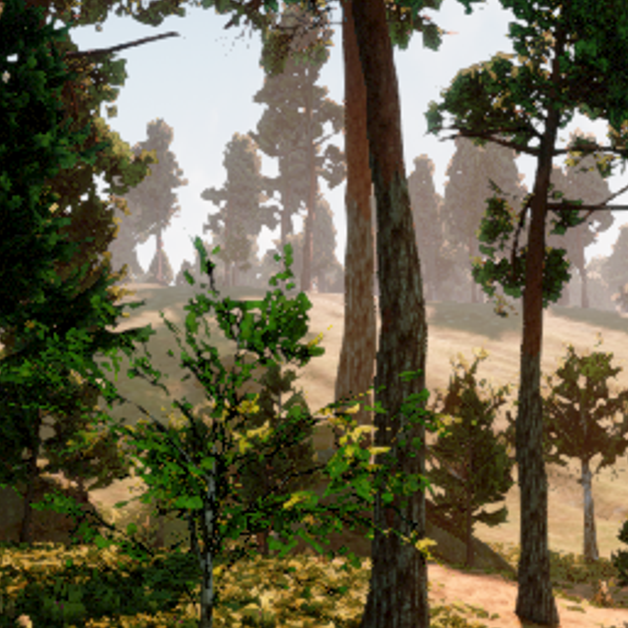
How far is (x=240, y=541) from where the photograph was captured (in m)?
35.8

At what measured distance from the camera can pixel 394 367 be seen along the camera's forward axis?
48.2ft

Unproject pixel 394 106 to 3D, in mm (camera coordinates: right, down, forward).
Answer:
(1501, -4063, 15884)

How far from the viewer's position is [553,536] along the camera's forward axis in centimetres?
3943

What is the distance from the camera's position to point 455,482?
2702 cm

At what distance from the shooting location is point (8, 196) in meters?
12.1

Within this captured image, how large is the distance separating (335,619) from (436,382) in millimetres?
46043

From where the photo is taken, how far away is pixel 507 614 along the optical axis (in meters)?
17.6

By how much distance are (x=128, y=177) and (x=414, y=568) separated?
1100 inches

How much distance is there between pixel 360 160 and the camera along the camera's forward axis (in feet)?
117

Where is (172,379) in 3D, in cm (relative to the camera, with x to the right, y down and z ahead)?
(-1121, 524, 5941)

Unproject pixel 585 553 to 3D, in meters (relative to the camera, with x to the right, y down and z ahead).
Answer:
(11.77, 10.69, 35.26)

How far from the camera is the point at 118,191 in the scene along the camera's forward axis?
3707 cm

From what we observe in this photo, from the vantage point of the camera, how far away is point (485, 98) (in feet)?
79.0
